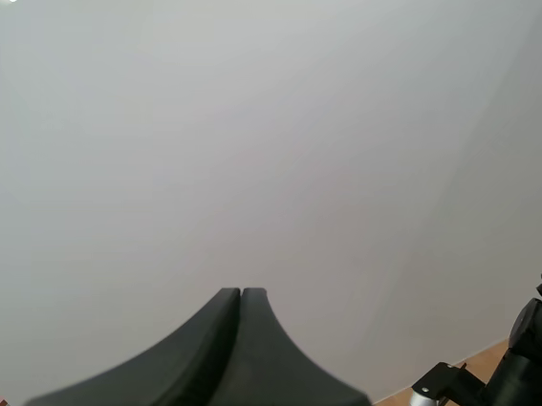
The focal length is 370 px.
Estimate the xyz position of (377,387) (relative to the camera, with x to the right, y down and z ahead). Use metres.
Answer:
(0.182, 0.318, 0.624)

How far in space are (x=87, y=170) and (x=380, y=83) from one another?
41.3cm

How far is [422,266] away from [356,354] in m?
0.185

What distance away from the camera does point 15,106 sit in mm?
486

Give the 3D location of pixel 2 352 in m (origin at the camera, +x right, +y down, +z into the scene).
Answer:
(-0.413, 0.230, 0.574)

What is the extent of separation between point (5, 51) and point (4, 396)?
0.520m

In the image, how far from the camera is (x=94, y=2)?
45.9 centimetres

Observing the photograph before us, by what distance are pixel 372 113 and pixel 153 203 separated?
1.075 feet

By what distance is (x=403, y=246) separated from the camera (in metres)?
0.561

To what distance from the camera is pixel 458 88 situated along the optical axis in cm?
50.2

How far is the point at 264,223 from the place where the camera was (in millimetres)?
539

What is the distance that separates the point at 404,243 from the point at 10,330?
2.012 feet

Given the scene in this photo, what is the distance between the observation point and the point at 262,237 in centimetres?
54.5

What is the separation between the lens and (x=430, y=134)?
51.7cm

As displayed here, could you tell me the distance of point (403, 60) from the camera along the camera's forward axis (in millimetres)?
489

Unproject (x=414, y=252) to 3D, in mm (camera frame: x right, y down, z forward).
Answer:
(221, 77, 564)

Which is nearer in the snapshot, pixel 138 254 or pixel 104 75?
pixel 104 75

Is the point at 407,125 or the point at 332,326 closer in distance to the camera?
the point at 407,125

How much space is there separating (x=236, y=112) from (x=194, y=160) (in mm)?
87

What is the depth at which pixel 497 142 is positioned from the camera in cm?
52.5

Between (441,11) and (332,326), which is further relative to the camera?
(332,326)
